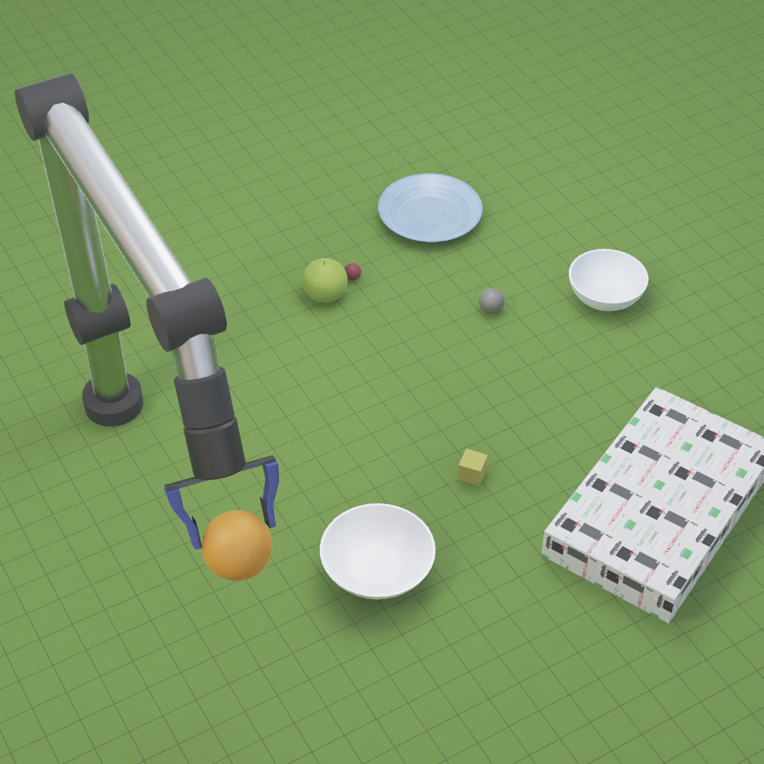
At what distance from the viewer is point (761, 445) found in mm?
2135

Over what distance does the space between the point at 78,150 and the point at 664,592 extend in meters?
0.921

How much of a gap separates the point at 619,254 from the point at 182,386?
36.73 inches

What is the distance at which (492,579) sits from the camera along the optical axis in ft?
6.709

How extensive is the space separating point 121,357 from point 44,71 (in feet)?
2.881

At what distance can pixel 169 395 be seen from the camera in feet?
7.442

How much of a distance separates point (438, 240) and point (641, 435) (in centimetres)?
52.1

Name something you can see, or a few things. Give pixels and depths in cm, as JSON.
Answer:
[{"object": "ball", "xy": [353, 271], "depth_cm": 241.8}]

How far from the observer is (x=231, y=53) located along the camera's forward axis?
9.372 feet

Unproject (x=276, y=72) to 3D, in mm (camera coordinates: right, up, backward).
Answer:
(-194, 571, -2818)

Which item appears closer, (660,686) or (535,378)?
(660,686)

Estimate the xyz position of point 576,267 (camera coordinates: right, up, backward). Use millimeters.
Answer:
(307, 180, -2414)

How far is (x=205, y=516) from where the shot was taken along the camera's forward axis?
2115 mm

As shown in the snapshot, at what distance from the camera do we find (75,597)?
6.631ft

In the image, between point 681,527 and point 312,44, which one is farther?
point 312,44

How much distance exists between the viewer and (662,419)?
85.33 inches

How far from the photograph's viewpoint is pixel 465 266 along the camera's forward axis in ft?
8.082
